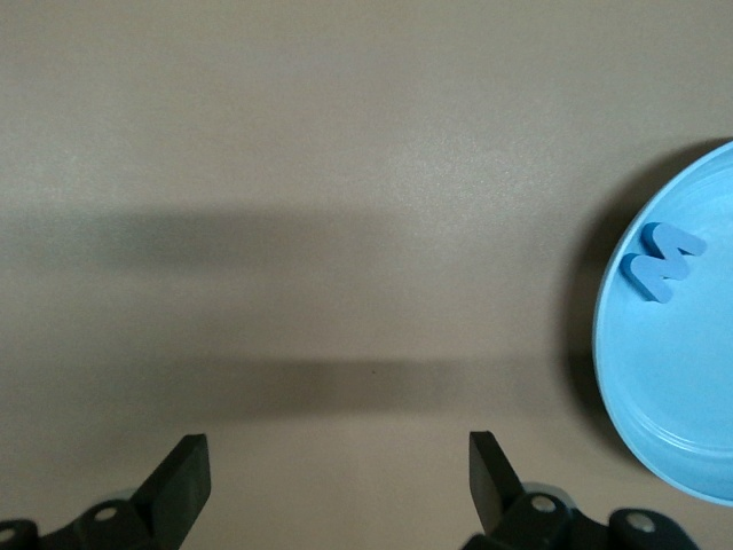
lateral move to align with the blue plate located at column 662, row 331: right 17.2 cm
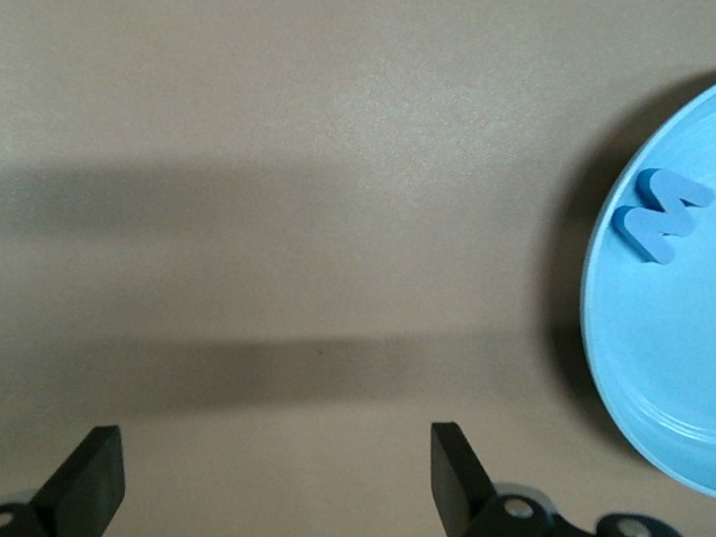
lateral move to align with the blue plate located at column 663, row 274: right 17.2 cm
